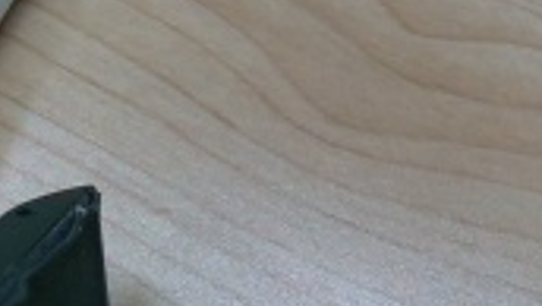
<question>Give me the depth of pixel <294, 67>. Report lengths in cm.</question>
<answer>roughly 12.8 cm</answer>
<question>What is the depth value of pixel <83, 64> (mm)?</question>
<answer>roughly 131 mm</answer>
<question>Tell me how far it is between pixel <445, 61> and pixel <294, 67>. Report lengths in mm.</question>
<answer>roughly 28 mm</answer>
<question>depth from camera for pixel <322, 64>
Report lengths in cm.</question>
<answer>roughly 12.8 cm</answer>
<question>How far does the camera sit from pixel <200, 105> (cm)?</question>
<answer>roughly 12.5 cm</answer>
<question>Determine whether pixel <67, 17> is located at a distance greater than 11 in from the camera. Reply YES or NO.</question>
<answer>NO</answer>
